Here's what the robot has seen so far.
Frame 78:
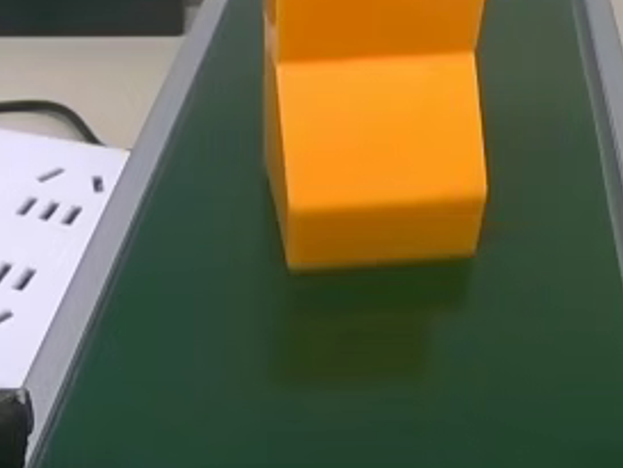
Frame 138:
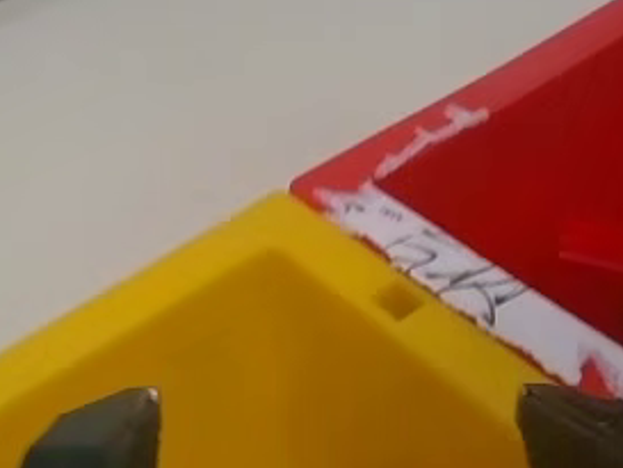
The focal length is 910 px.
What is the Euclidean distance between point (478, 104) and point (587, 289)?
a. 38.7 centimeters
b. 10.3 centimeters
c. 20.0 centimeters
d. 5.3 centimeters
d. 5.3 centimeters
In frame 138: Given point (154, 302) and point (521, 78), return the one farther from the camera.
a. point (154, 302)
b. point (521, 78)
b. point (521, 78)
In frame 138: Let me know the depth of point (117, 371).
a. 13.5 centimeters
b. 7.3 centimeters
a. 13.5 centimeters
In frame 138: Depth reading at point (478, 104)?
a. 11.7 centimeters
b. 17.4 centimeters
b. 17.4 centimeters
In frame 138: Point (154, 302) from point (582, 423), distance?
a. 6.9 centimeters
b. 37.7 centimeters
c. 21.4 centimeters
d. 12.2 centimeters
a. 6.9 centimeters
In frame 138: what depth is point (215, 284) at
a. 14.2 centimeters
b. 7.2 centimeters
a. 14.2 centimeters
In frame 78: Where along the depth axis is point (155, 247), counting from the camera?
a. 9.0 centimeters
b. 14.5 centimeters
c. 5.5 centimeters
b. 14.5 centimeters
